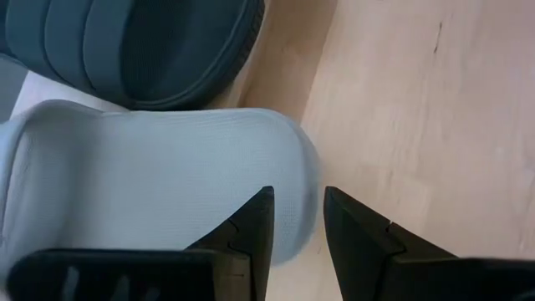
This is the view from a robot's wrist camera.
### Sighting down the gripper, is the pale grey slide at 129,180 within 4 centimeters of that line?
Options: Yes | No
No

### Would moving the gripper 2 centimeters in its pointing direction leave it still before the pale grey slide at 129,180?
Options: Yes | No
Yes

